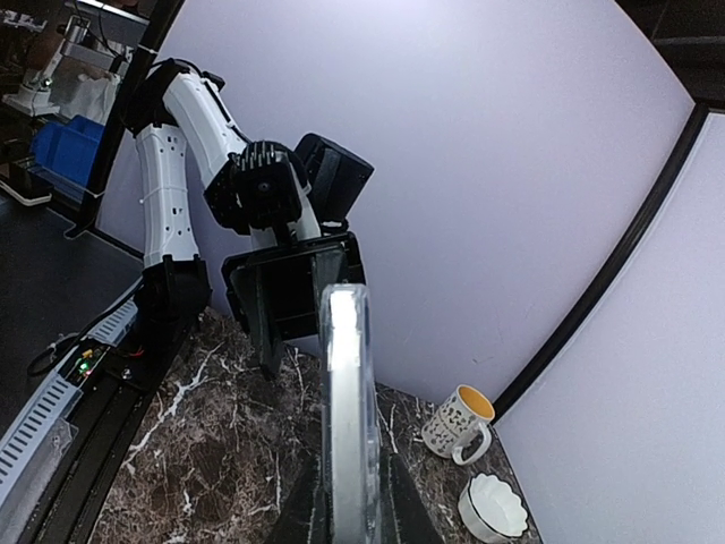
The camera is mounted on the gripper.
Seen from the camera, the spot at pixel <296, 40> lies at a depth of 0.553 m.
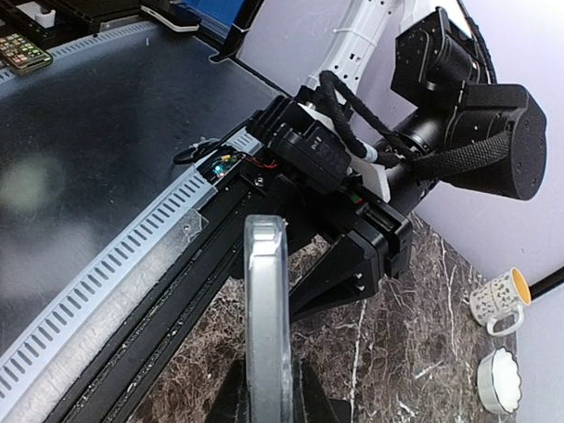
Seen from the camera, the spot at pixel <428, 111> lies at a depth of 0.222 m.
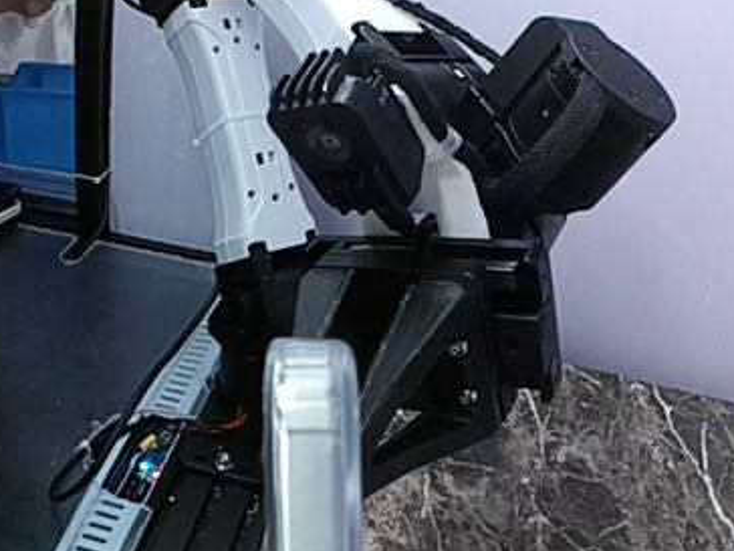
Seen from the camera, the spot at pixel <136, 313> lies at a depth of 0.641 m.
